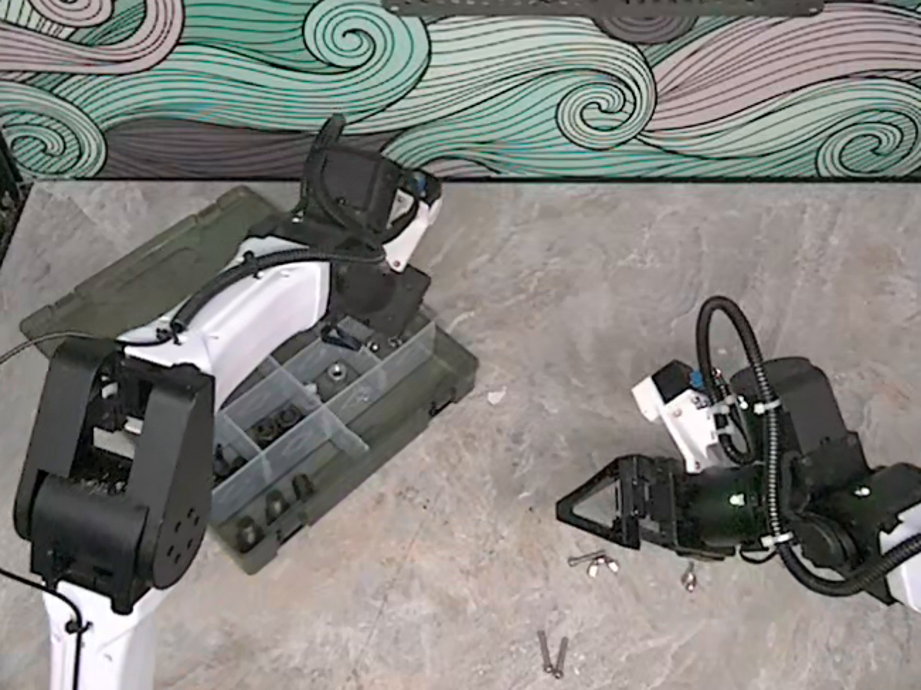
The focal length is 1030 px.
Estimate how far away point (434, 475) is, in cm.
99.1
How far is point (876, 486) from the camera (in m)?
0.654
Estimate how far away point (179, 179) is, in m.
1.254
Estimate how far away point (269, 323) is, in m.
0.673
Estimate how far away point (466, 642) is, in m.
0.888
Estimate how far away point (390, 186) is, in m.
0.838
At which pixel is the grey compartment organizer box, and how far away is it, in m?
(336, 405), 0.978 m
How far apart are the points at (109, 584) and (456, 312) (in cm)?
59.8
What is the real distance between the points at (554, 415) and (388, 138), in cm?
40.4
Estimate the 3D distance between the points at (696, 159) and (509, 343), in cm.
36.1
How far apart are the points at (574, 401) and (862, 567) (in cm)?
43.1
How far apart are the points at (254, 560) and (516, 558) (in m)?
0.235
